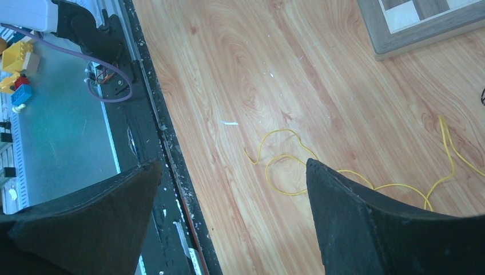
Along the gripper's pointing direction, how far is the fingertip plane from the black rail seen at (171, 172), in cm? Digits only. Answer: 16.3
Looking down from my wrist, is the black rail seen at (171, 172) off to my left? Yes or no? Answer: yes
